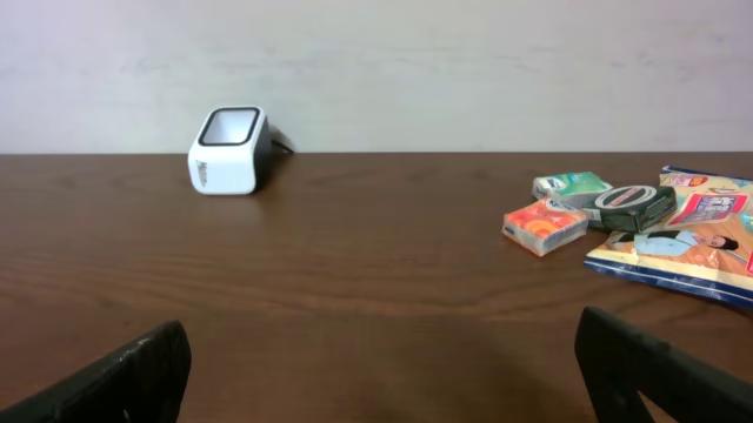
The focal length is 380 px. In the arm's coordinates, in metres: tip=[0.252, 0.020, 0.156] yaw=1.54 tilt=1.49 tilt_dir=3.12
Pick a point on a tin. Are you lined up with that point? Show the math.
Tin: at (634, 207)
Spot straight below the gripper: below the picture
Error right in the picture ≈ 0.248 m
Error up in the picture ≈ 0.262 m
Picture right, in the arm's axes = (cos(yaw), sin(yaw)) = (cos(1.54), sin(1.54)) = (0.031, 1.000)
Picture up, in the arm's axes = (-sin(yaw), cos(yaw)) = (-1.000, 0.031)
Move = error right × picture right + error up × picture up = 0.248 × (0.031, 1.000) + 0.262 × (-1.000, 0.031) = (-0.254, 0.256) m
Goal = tip + move = (0.252, 0.020) + (-0.254, 0.256) = (-0.002, 0.276) m
Length of the move = √((-0.254)² + 0.256²) = 0.361 m
Lined up (within 0.02 m)? 0.361 ≥ 0.02, so no
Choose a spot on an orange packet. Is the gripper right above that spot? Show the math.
Orange packet: at (545, 225)
Spot straight below the gripper: below the picture
Error right in the picture ≈ 0.163 m
Error up in the picture ≈ 0.259 m
Picture right, in the arm's axes = (cos(yaw), sin(yaw)) = (cos(1.54), sin(1.54)) = (0.031, 1.000)
Picture up, in the arm's axes = (-sin(yaw), cos(yaw)) = (-1.000, 0.031)
Move = error right × picture right + error up × picture up = 0.163 × (0.031, 1.000) + 0.259 × (-1.000, 0.031) = (-0.254, 0.171) m
Goal = tip + move = (0.252, 0.020) + (-0.254, 0.171) = (-0.002, 0.191) m
Length of the move = √((-0.254)² + 0.171²) = 0.306 m
Lined up (within 0.02 m)? 0.306 ≥ 0.02, so no
